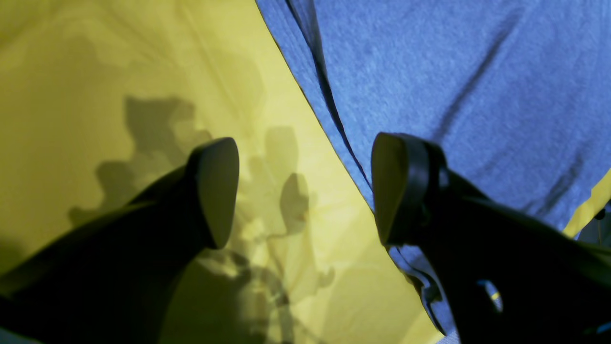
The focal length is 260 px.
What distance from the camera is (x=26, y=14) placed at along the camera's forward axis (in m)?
0.145

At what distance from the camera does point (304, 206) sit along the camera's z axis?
20.0 centimetres

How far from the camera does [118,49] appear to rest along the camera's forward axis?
159mm

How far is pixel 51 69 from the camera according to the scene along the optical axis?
150mm

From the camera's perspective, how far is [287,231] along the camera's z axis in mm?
197

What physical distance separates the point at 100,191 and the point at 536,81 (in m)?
0.402

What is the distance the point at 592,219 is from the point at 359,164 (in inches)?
12.34

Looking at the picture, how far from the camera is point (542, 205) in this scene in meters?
0.272

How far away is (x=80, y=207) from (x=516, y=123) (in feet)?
1.234

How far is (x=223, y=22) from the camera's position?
0.581 feet

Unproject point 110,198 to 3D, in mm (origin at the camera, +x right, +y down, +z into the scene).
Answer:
(-128, 15, 164)

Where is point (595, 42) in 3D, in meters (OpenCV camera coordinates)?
(0.330, -0.153, 0.291)

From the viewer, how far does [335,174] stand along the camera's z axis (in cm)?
20.6

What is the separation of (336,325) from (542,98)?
0.312 meters

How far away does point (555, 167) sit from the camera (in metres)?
0.278

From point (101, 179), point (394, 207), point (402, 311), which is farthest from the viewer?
point (402, 311)

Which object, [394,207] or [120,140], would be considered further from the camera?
[120,140]

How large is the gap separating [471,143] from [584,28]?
20.7cm

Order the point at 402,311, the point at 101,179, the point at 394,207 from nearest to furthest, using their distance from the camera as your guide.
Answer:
the point at 394,207
the point at 101,179
the point at 402,311

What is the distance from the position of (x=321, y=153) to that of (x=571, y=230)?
1.031ft

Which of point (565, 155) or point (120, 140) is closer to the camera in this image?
point (120, 140)

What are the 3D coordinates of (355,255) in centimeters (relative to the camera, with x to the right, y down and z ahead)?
(3.7, 6.7, 21.3)
